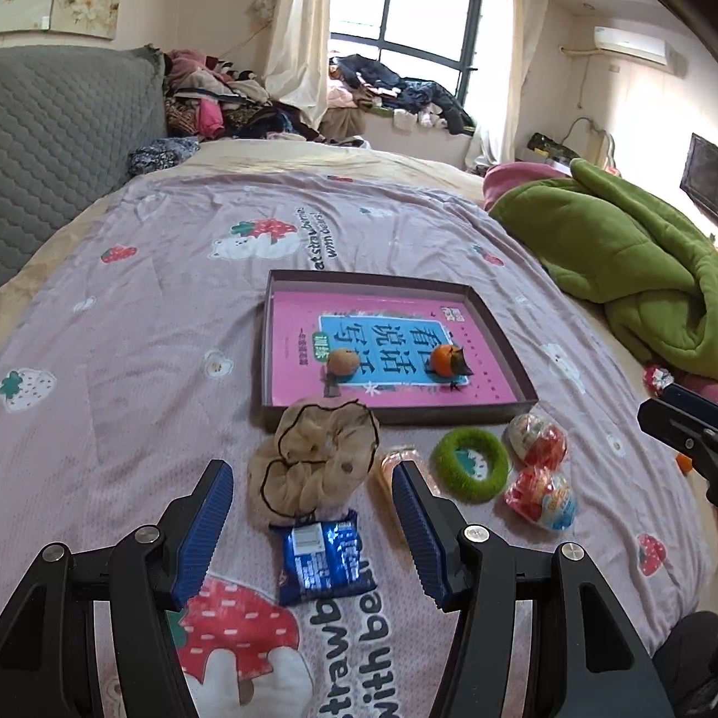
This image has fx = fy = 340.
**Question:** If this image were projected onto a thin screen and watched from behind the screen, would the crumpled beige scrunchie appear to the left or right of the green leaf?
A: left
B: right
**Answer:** B

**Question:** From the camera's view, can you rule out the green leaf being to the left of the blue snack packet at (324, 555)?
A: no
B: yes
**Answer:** B

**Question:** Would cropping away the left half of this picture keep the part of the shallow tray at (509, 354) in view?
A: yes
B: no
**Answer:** A

